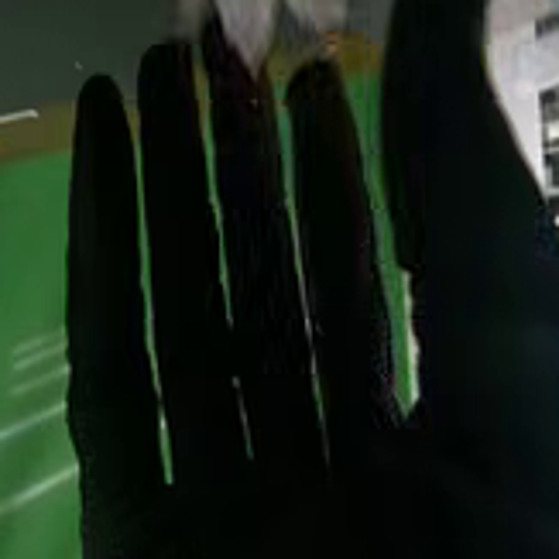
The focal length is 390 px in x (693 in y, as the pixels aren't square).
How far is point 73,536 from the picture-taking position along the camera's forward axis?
113.6 centimetres

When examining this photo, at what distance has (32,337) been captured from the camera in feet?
3.482

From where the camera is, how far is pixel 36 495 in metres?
1.084

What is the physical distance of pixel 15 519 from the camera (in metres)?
1.061

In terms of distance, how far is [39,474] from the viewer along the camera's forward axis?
1.086 m

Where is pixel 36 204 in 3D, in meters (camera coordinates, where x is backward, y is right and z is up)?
(-1.049, -0.682, 0.119)

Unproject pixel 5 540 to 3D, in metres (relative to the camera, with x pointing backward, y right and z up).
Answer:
(-1.050, -0.765, -0.408)

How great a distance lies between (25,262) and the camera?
104.3cm

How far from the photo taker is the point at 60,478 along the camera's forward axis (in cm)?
111.3

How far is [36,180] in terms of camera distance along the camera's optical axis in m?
1.046

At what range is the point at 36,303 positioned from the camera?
106.1 centimetres

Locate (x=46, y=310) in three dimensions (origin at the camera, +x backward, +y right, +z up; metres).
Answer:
(-1.076, -0.667, -0.049)
